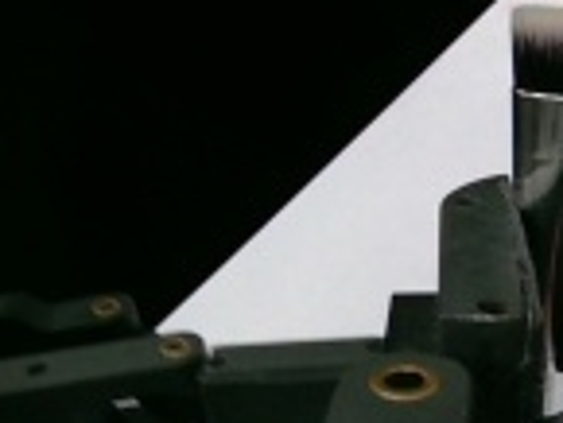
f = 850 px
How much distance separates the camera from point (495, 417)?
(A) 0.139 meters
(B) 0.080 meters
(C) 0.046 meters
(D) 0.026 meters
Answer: B
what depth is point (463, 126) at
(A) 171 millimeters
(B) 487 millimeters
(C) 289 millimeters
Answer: B
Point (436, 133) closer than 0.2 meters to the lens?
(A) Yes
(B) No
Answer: B
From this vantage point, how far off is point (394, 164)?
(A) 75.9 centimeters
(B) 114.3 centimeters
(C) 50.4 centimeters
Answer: C
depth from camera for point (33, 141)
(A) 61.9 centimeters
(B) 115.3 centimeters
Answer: B
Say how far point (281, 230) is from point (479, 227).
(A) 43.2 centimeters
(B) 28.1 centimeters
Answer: A
